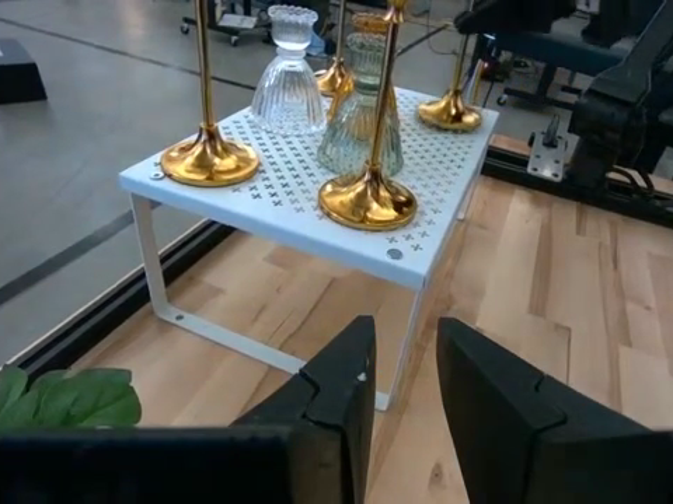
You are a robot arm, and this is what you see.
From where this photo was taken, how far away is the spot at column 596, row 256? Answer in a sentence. The spot at column 596, row 256 lies at roughly 52.5cm from the camera.
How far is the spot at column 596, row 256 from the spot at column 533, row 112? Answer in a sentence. The actual distance between the spot at column 596, row 256 and the spot at column 533, row 112 is close to 324.1cm.
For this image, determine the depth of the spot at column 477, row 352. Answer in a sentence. The spot at column 477, row 352 has a depth from the camera of 8.2cm.
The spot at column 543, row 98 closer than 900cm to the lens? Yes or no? Yes
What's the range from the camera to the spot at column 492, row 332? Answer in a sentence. Seen from the camera, the spot at column 492, row 332 lies at a depth of 41.5cm.
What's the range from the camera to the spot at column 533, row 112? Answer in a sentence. The spot at column 533, row 112 appears at a camera distance of 334.7cm.
